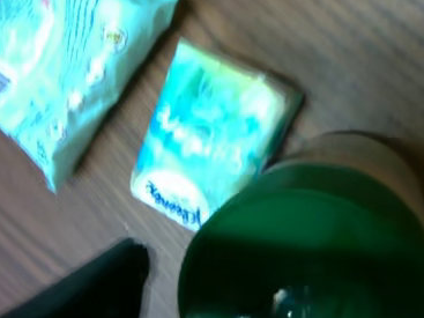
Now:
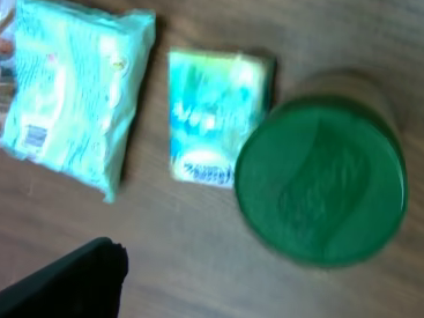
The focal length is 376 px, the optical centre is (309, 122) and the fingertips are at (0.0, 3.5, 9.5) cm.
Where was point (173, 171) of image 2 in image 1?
[132, 186]
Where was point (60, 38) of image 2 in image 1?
out of view
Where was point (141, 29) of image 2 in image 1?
[158, 4]
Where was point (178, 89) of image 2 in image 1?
[174, 91]
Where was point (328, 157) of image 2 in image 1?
[332, 277]
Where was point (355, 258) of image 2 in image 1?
out of view
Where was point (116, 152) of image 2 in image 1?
[77, 136]
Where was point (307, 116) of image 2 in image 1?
[323, 205]
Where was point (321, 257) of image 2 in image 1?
out of view
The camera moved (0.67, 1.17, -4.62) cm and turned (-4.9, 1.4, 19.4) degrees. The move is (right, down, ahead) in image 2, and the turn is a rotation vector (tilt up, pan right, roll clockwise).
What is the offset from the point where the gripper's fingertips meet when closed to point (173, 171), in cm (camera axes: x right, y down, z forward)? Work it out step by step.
Match in image 1: (132, 186)
Lens distortion: small
Corrected for the turn = (132, 186) rotated by (4.9, -1.4, -19.4) degrees = (150, 210)
Parallax in y = 210 - 171 = 39 px
Pixels from centre = 210 - 122 = 88 px
Depth = (focal length · move down - pixels from centre · move ahead) / parallax = (376 · 1.17 - 88 · (-4.62)) / 39 = (439.92 - (-406.56)) / 39 = 846.48 / 39 = 21.7 cm
Right of the camera = (x - centre x) · depth / focal length = (173 - 309) · 21.7 / 376 = -7.8 cm
Down from the camera = (y - centre y) · depth / focal length = (171 - 122) · 21.7 / 376 = 2.8 cm
Offset = (right, down, depth) - fingertips = (-7.8, 2.8, 21.7) - (0.0, 3.5, 9.5) = (-7.8, -0.7, 12.2) cm
If I closed now, would that point be between the fingertips? no
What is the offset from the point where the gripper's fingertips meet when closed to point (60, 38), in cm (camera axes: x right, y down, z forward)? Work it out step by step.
Match in image 1: out of view, so can't triangulate
Depth by eye ≈ 19.4 cm
Right of the camera ≈ -13.0 cm
Down from the camera ≈ -4.3 cm
Offset = (right, down, depth) - fingertips = (-13.0, -4.3, 19.4) - (0.0, 3.5, 9.5) = (-13.0, -7.8, 9.9) cm
If I closed now, would that point be between the fingertips? no
